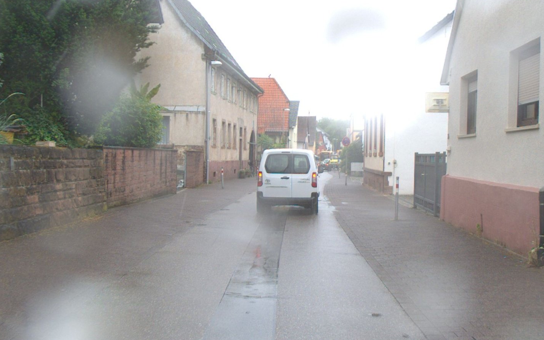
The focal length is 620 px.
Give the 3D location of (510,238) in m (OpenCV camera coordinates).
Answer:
(4.09, 1.12, 10.48)

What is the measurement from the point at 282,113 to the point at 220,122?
2897 cm

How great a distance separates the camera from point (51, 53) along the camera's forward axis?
489 inches

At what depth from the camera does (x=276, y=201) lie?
17.0 meters

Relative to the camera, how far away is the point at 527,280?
301 inches

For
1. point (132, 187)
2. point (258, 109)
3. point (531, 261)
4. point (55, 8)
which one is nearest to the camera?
point (531, 261)

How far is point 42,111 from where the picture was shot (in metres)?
12.8

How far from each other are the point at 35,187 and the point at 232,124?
3075 cm

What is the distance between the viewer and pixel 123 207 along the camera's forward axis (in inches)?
642

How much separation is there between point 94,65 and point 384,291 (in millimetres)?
8309

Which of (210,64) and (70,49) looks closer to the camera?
(70,49)

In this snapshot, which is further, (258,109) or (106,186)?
(258,109)

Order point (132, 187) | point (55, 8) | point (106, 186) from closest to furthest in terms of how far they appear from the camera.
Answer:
point (55, 8), point (106, 186), point (132, 187)

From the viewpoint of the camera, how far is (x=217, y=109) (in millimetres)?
36536

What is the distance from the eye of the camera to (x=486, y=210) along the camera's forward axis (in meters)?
11.9

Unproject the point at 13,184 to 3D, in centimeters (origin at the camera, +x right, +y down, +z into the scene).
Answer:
(-420, 22, 1020)

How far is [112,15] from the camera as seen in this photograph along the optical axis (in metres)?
12.8

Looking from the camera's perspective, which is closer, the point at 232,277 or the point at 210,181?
the point at 232,277

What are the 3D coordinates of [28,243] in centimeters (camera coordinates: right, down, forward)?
(-371, 107, 959)

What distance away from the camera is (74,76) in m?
12.7

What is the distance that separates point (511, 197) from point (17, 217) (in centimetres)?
817

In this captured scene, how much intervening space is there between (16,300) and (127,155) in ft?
36.1

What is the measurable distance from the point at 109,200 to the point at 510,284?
33.6 ft
